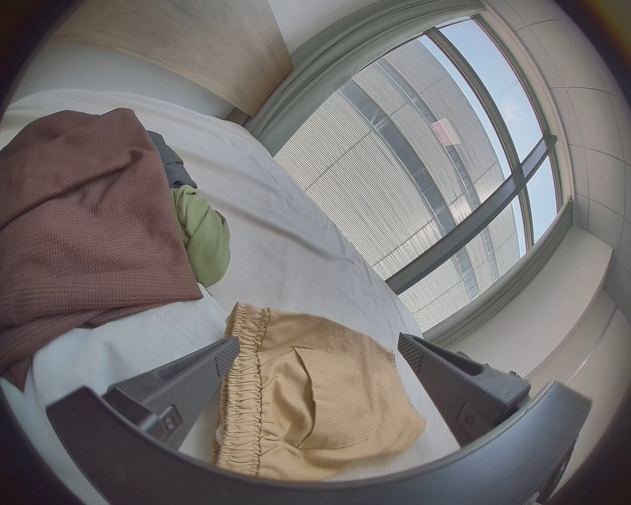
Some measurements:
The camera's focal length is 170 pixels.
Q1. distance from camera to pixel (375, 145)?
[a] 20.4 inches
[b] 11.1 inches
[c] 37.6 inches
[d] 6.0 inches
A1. [c] 37.6 inches

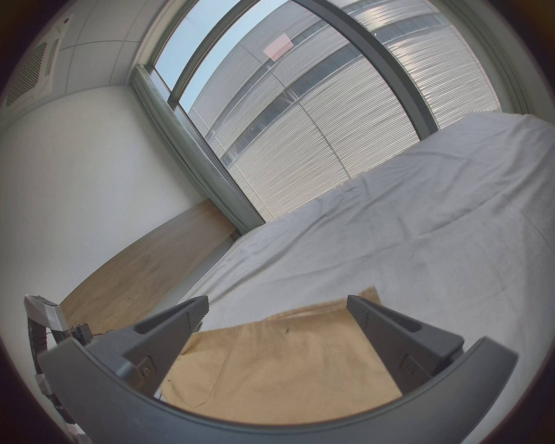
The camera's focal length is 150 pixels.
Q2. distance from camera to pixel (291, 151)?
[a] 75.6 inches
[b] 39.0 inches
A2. [b] 39.0 inches

